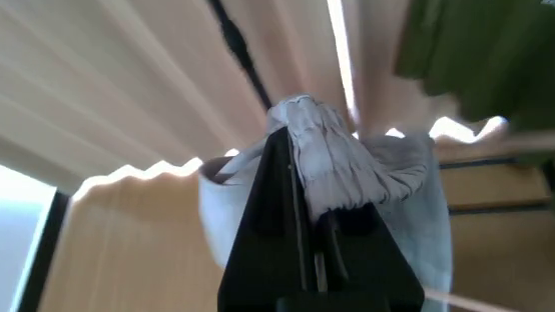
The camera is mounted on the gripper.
| 3D distance between the spot at pixel <330, 32> and the spot at pixel <99, 126> | 0.833m |
| the spot at pixel <501, 284> camera distance | 0.927m |
| the spot at pixel <99, 126> observed depth | 1.104m |
| distance between the spot at pixel <483, 281> and the spot at pixel <533, 251> | 0.166m |
| the spot at pixel <533, 251> depth estimate | 0.937m |
| camera depth of the spot at pixel <109, 159> | 1.322m |
| the spot at pixel <330, 32> depth estimate | 0.714m |
